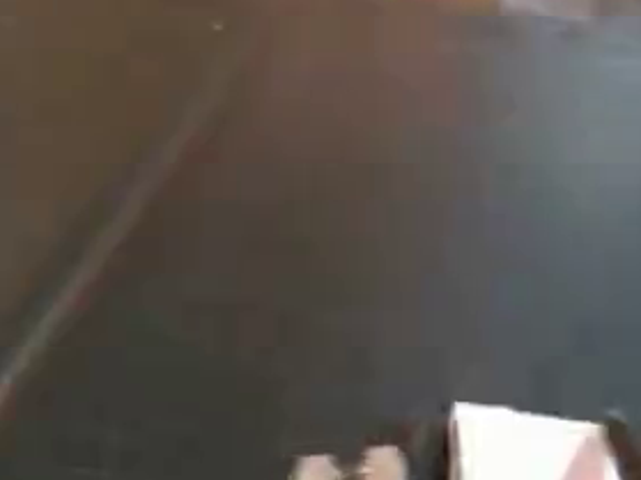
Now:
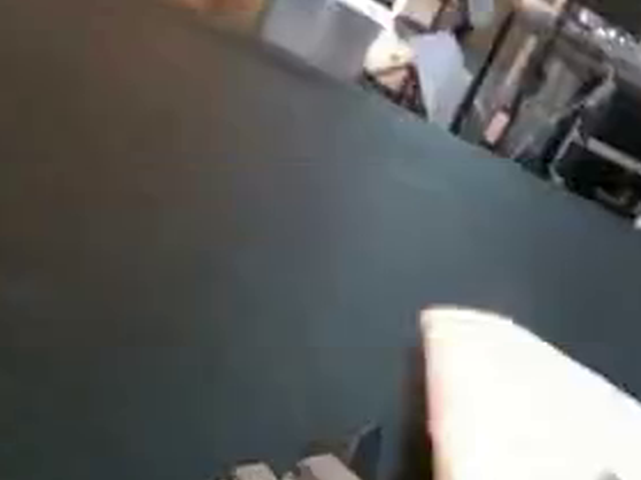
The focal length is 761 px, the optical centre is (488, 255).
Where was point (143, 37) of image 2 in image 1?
[466, 75]
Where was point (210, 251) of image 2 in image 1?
[639, 344]
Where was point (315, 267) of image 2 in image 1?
out of view
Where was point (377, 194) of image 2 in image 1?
out of view
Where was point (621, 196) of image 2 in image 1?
out of view
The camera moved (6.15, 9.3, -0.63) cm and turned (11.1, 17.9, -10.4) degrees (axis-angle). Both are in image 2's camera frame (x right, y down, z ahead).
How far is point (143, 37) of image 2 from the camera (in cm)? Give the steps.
Same point in image 1: (466, 75)
Lens distortion: small
Without the rotation = (466, 75) rotated by (-11.1, -17.9, 10.4) degrees = (244, 197)
Shift in y = 197 - 37 = 160 px
Pixels from centre = 197 - 255 = -58 px
Depth = (focal length · move down - pixels from centre · move ahead) / shift = (761 · 9.3 - (-58) · (-0.63)) / 160 = (7077.3 - 36.54) / 160 = 7040.76 / 160 = 44.0 cm
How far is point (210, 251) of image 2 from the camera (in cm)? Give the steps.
Same point in image 1: (639, 344)
Lens distortion: small
Without the rotation = (639, 344) rotated by (-11.1, -17.9, 10.4) degrees = (368, 503)
Shift in y = 503 - 251 = 252 px
Pixels from centre = 503 - 255 = 248 px
Depth = (focal length · move down - pixels from centre · move ahead) / shift = (761 · 9.3 - 248 · (-0.63)) / 252 = (7077.3 - (-156.24)) / 252 = 7233.54 / 252 = 28.7 cm
